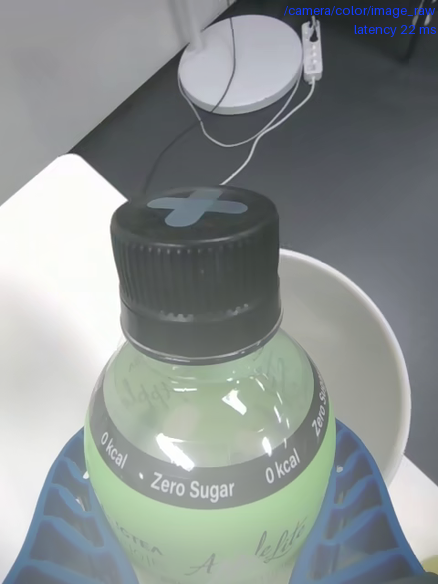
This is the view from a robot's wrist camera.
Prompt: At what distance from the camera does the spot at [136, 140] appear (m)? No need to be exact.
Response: 1.6

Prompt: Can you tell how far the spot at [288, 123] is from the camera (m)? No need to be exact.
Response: 1.5

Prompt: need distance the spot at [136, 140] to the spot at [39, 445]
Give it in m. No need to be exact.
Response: 1.5

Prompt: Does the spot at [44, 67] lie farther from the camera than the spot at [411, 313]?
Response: Yes.

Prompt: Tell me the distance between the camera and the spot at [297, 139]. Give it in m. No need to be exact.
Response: 1.5

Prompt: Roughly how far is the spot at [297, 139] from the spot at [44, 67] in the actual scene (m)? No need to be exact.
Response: 1.0

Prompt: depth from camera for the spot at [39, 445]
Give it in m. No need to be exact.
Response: 0.5

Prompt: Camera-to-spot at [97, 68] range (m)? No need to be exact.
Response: 1.5

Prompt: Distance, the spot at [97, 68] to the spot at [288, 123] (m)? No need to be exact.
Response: 0.9

